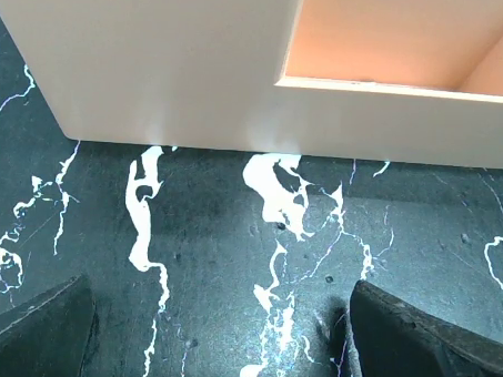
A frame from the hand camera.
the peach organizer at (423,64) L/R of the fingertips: right
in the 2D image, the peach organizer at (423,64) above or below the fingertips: above
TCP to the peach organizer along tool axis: 76mm
